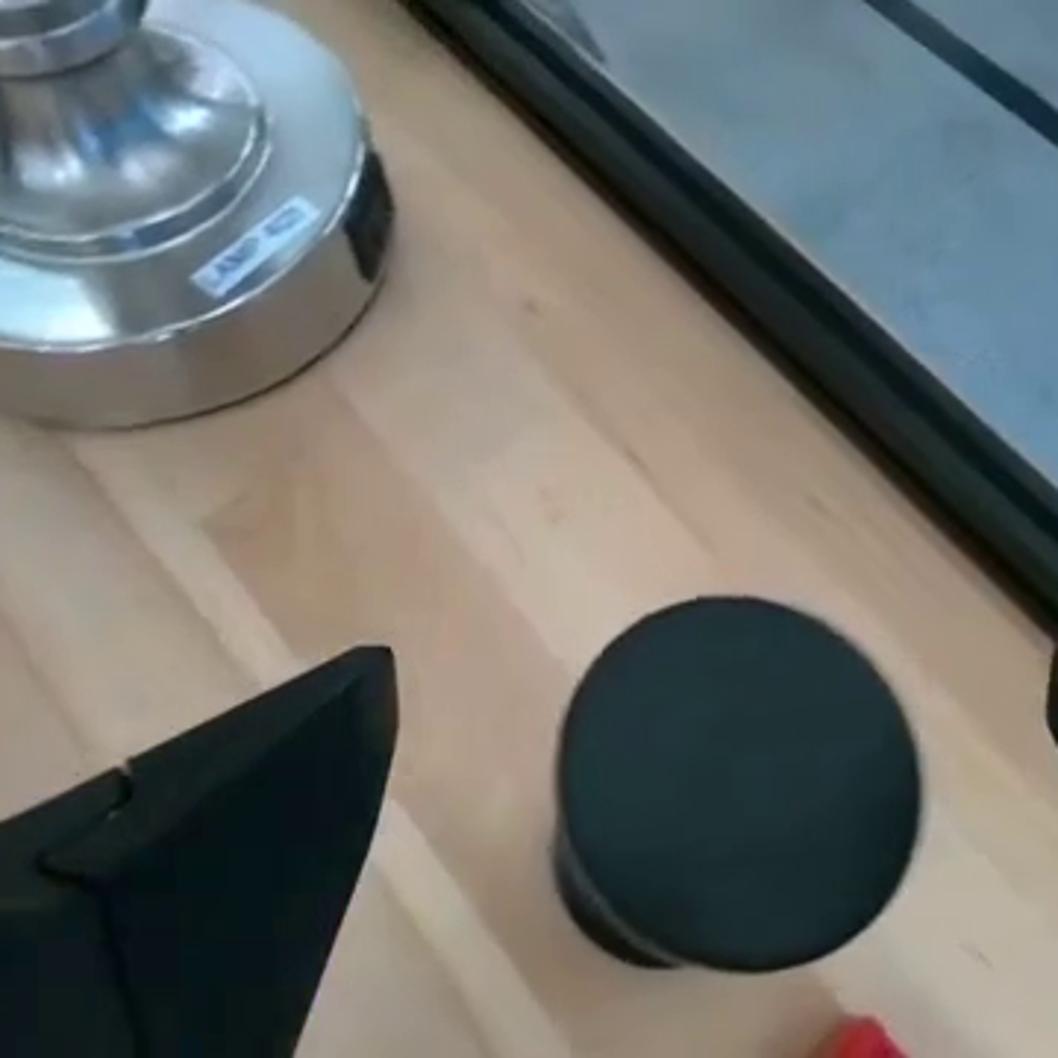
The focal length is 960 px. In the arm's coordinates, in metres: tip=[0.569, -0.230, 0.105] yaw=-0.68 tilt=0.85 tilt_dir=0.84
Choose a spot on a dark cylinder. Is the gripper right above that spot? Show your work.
Dark cylinder: at (736, 780)
Where the gripper would land: (722, 722)
Gap right in the picture ~ 0.001 m
Gap up in the picture ~ -0.007 m
Picture right, in the arm's axes = (cos(yaw), sin(yaw)) = (cos(-0.68), sin(-0.68)) = (0.778, -0.629)
Picture up, in the arm's axes = (-sin(yaw), cos(yaw)) = (0.629, 0.778)
Move = gap right * picture right + gap up * picture up = 0.001 * (0.778, -0.629) + (-0.007) * (0.629, 0.778) = (-0.004, -0.006) m
New position = tip + move = (0.569, -0.230) + (-0.004, -0.006) = (0.565, -0.236) m
Distance to move = sqrt((-0.004)**2 + (-0.006)**2) = 0.007 m
Lined up (within 0.02 m)? 0.007 < 0.02, so yes
